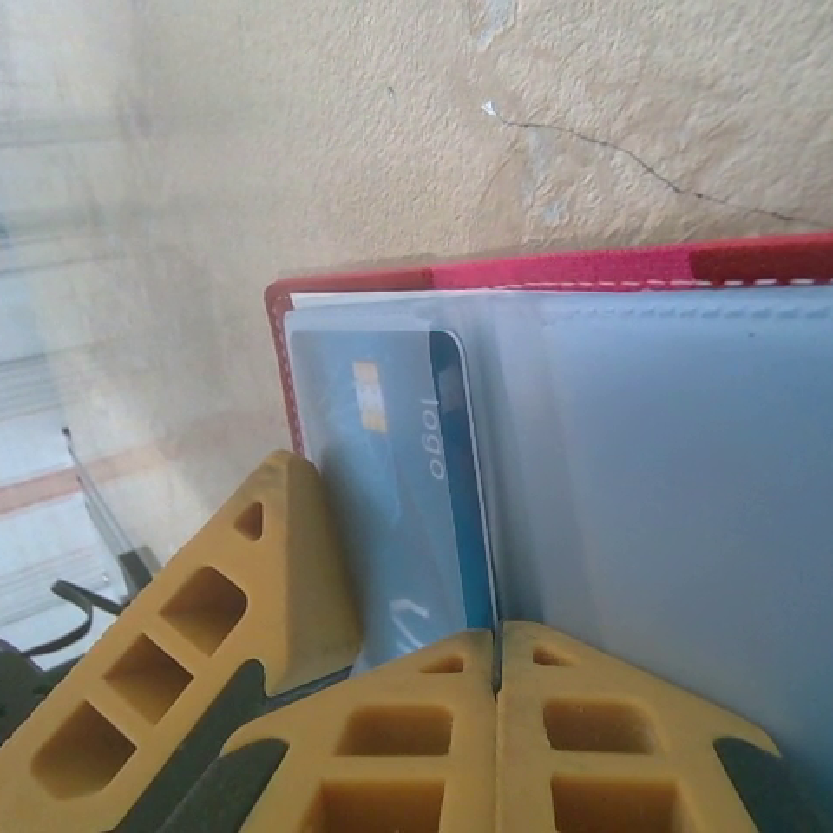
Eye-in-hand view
What is the vertical displacement of the blue credit card at column 403, row 505 from the gripper axis in the tool frame in mm?
Up by 13 mm.
How far left/right must the TCP travel to sit in line with the blue credit card at column 403, row 505 in mm?
Left by 15 mm.
Does the TCP fall short of the blue credit card at column 403, row 505 after 30 mm along its heading? True or false?
False.
